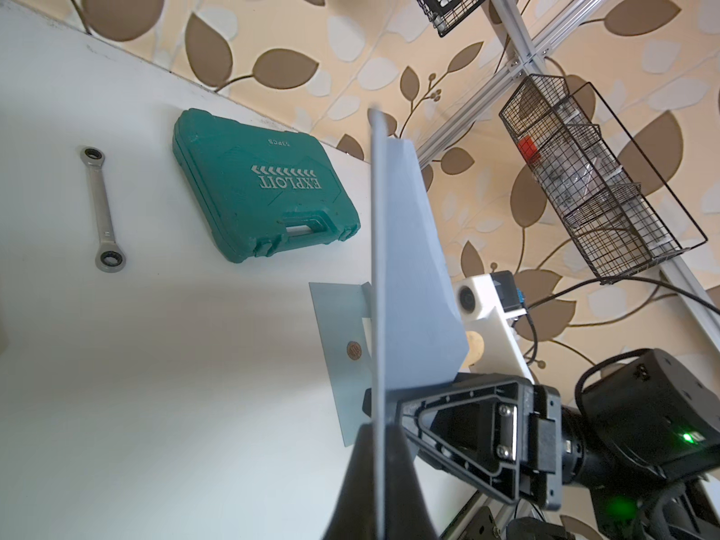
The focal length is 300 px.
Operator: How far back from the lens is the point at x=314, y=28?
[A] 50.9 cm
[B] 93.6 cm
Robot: [A]
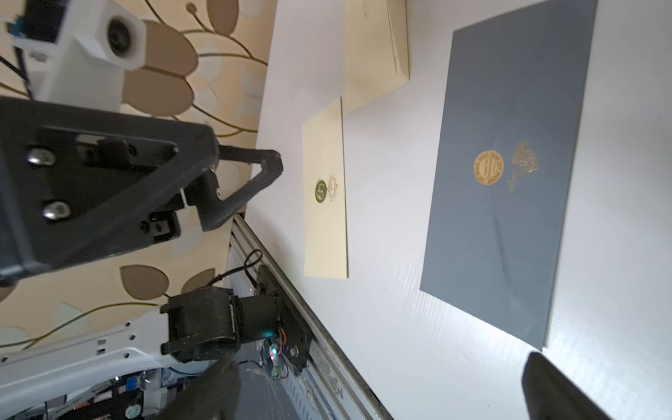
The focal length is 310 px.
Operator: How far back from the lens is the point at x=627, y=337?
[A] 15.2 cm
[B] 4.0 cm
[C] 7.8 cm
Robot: [A]
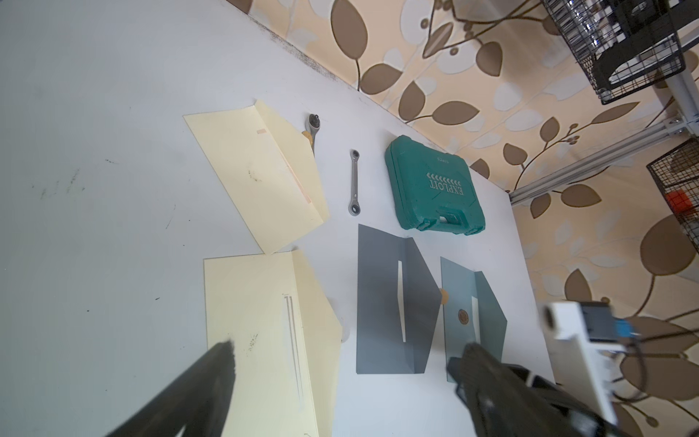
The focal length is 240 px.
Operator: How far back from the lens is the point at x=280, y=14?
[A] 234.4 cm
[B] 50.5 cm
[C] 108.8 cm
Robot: [B]
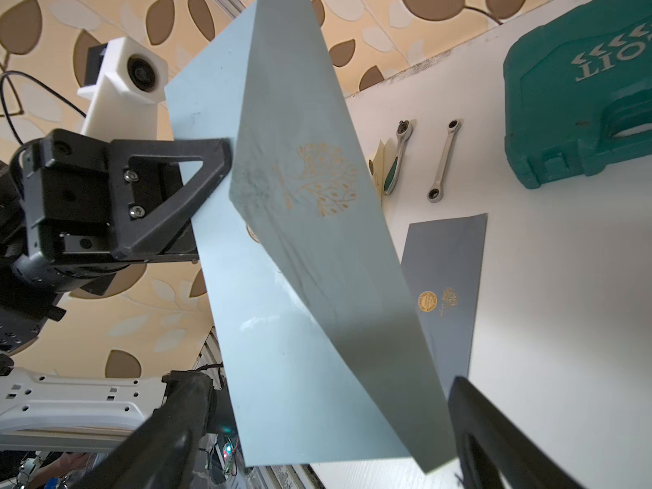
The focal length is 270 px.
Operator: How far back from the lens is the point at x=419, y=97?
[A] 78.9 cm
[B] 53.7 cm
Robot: [B]
